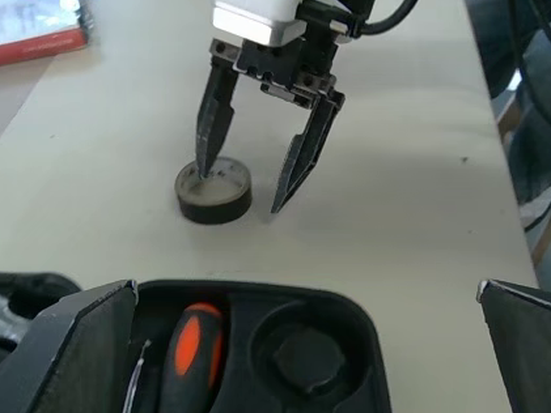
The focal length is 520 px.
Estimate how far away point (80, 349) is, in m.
0.074
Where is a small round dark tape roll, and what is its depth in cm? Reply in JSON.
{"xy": [217, 199], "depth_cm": 30.0}
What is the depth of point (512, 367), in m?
0.091
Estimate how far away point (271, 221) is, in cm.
30.4
